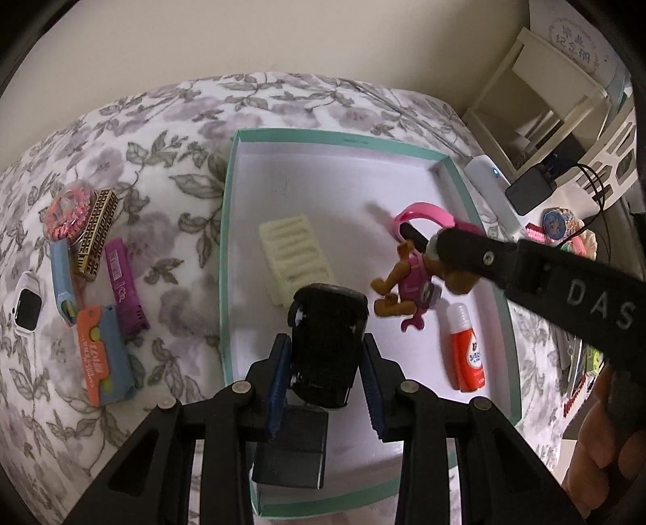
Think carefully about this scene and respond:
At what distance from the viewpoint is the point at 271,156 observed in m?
0.213

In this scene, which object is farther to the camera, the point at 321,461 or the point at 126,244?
the point at 126,244

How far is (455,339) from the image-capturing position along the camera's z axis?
0.582 ft

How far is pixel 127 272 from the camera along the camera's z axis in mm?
148

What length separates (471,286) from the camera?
0.118 meters

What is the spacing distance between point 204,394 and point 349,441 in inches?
4.14

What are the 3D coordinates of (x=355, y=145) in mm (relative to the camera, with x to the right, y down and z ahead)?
(34, -131, 221)

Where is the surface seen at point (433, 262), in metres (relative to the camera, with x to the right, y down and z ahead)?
(0.061, -0.008, 0.127)

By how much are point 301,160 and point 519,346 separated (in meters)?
0.305

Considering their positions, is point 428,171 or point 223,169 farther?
point 428,171

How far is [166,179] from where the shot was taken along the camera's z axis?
0.187 metres

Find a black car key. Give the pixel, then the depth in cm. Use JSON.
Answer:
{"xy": [327, 347], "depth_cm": 10.9}

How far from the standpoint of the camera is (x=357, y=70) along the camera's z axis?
31.4cm

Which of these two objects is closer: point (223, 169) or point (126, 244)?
point (126, 244)

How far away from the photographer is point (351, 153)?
0.228m

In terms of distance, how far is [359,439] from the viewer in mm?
148

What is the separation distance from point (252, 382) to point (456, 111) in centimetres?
62.8
